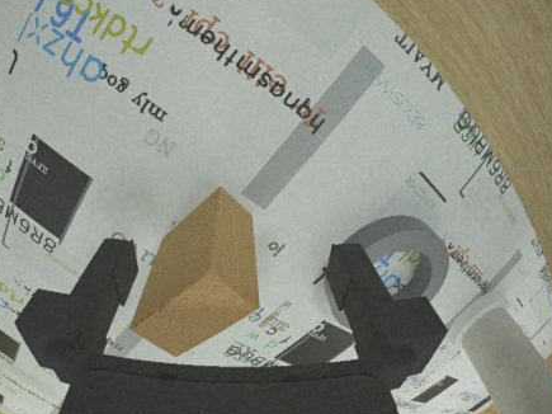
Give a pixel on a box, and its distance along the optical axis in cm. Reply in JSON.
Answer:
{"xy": [201, 277], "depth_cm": 13.2}

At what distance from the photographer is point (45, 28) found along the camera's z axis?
0.475 ft

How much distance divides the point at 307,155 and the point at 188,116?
8.5cm

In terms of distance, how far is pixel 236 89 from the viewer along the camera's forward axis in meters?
0.18

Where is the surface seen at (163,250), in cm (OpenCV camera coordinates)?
(-7.6, 3.1, 20.2)

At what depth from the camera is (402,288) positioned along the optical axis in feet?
0.93

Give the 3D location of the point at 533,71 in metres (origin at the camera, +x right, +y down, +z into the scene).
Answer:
(1.289, -0.595, 1.057)

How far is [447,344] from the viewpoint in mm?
353

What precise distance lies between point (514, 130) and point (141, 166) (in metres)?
1.63

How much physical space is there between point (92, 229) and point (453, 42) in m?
1.32

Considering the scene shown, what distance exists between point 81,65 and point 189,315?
0.563 ft

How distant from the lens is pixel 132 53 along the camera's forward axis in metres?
0.17

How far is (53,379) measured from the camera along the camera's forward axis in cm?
32.4

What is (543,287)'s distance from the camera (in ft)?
1.14

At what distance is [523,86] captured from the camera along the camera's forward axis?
108.7cm
